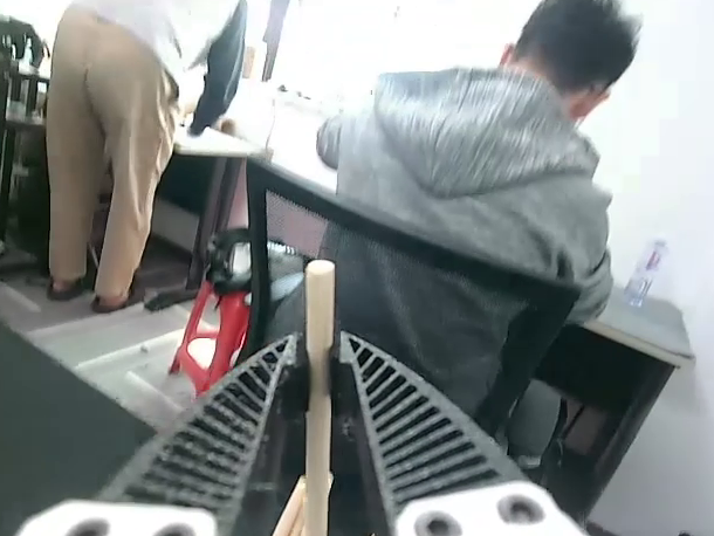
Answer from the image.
[request] Range to the surface at [583, 348], in feet? Leave out the unit.
[reply] 4.7
[request] Range to the surface at [354, 328], in feet? Leave out the unit.
[reply] 2.3
[request] Range to the surface at [163, 215], in feet? Leave out the unit.
[reply] 7.9
[request] Range to the surface at [612, 150], in feet? Leave out the unit.
[reply] 5.3
[request] Range to the surface at [640, 197], in feet? Leave out the unit.
[reply] 5.2
[request] Range to the surface at [707, 57], in feet? Leave out the unit.
[reply] 4.8
[request] In three-dimensional space, how far apart are the surface at [583, 348] and the surface at [640, 197], in feet? Leave out the unit.
[reply] 1.7
[request] how far apart the surface at [259, 6] and the surface at [163, 215]
Measure in feet. Leave out the unit.
[reply] 3.3
